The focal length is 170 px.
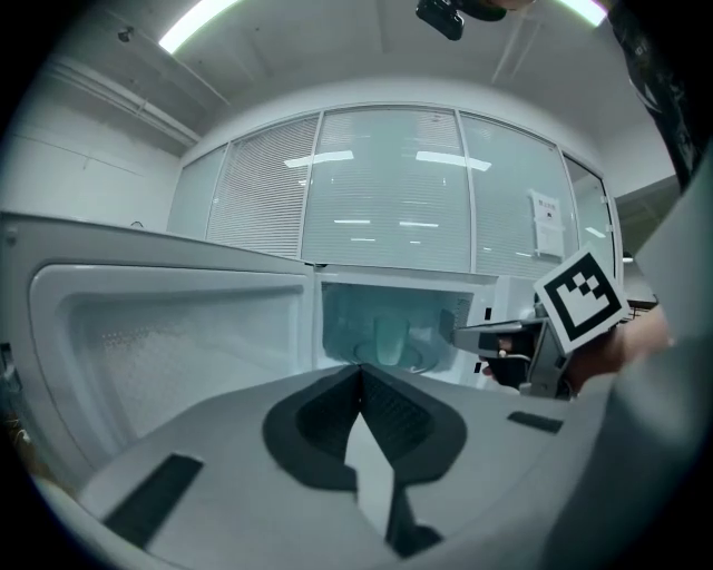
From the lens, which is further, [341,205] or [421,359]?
[341,205]

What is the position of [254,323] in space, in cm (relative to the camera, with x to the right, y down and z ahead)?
(-11.8, 4.5, 17.2)

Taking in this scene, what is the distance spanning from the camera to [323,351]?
34.5cm

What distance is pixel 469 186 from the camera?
34.41 inches

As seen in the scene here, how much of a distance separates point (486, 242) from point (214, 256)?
3.970 ft

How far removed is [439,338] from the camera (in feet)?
1.00

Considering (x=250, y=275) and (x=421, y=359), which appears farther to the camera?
(x=421, y=359)

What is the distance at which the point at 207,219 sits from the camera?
4.082 ft

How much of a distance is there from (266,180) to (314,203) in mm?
524

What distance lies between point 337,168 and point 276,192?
48.4 cm

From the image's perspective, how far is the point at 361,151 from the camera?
0.99 m

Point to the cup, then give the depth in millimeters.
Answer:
[393,341], 327 millimeters

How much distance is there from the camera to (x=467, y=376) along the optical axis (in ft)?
0.85

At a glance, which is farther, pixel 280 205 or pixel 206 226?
pixel 206 226

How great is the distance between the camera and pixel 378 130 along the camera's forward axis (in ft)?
3.16

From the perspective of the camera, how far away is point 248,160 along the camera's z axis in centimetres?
116.1

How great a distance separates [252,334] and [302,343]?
0.12 m

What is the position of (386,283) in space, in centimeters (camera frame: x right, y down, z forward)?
(4.8, -0.1, 28.6)
